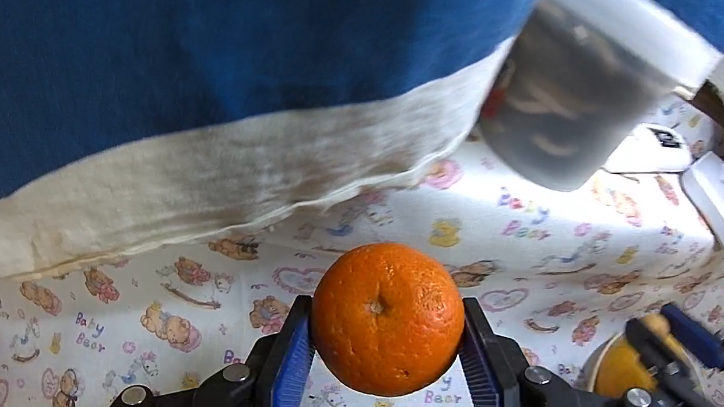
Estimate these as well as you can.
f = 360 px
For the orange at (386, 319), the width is 4.4 cm.
